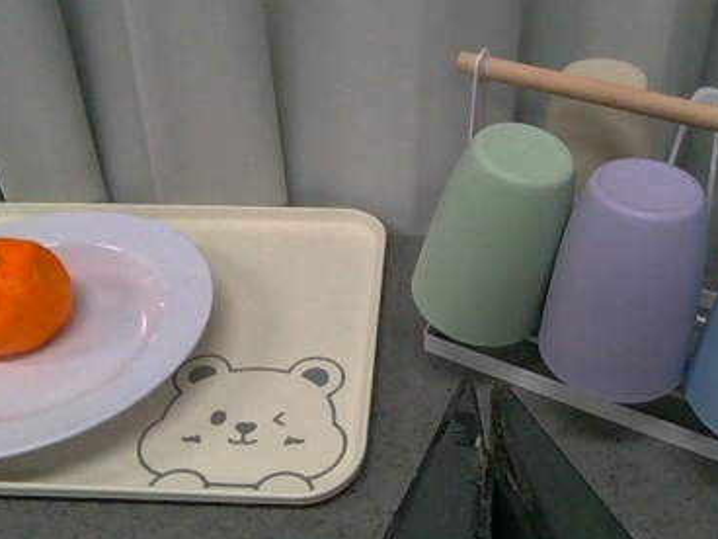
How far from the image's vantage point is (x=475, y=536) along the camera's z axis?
0.074 metres

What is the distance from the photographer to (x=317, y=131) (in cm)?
59.1

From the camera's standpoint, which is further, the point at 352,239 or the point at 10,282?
the point at 352,239

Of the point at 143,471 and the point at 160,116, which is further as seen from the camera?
the point at 160,116

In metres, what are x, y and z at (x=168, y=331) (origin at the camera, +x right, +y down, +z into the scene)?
(-0.116, 0.037, 0.485)

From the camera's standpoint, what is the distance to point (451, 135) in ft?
1.805

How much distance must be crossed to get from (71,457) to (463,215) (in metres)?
0.253

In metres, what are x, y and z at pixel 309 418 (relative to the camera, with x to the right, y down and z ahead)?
(-0.028, 0.087, 0.460)

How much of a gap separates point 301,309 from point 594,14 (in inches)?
11.29

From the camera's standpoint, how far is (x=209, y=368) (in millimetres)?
499

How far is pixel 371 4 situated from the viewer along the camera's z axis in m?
0.509

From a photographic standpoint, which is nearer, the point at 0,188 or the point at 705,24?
the point at 705,24

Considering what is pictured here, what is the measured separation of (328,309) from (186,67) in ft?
0.644

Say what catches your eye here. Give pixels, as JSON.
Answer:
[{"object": "cup rack", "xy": [613, 413]}]

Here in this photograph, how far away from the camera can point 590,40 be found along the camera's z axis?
530mm

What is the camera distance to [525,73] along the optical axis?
1.432 feet

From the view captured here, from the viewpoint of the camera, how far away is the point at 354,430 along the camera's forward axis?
45.1cm

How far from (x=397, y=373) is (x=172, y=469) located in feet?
0.474
